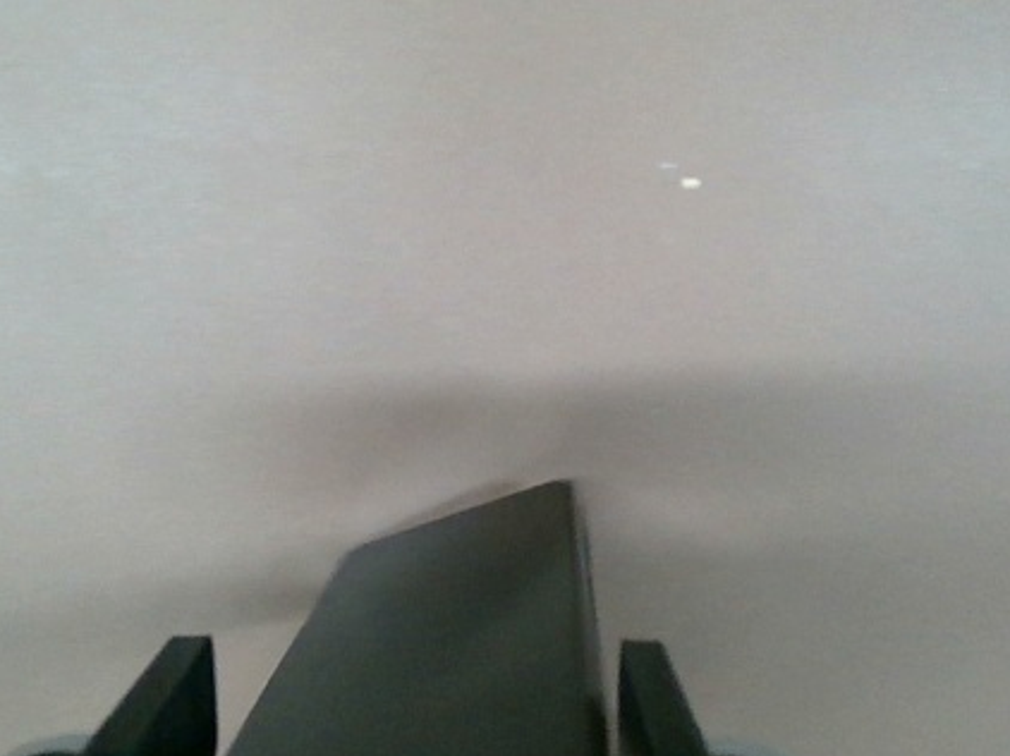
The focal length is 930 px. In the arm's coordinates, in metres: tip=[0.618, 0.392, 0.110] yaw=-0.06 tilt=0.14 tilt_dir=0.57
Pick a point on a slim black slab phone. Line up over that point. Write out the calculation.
Slim black slab phone: pixel (432, 692)
Going straight down, the gripper lands at: (407, 570)
Gap right in the picture ≈ 0.003 m
Gap up in the picture ≈ -0.010 m
Picture right, in the arm's axes = (cos(yaw), sin(yaw)) = (cos(-0.06), sin(-0.06)) = (0.998, -0.060)
Picture up, in the arm's axes = (-sin(yaw), cos(yaw)) = (0.060, 0.998)
Move = gap right × picture right + gap up × picture up = 0.003 × (0.998, -0.060) + (-0.010) × (0.060, 0.998) = (0.002, -0.010) m
Target = tip + move = (0.618, 0.392) + (0.002, -0.010) = (0.620, 0.382) m
Distance to move = √(0.002² + (-0.010)²) = 0.010 m
Lined up to begin with (within 0.02 m)? 0.010 < 0.02, so yes
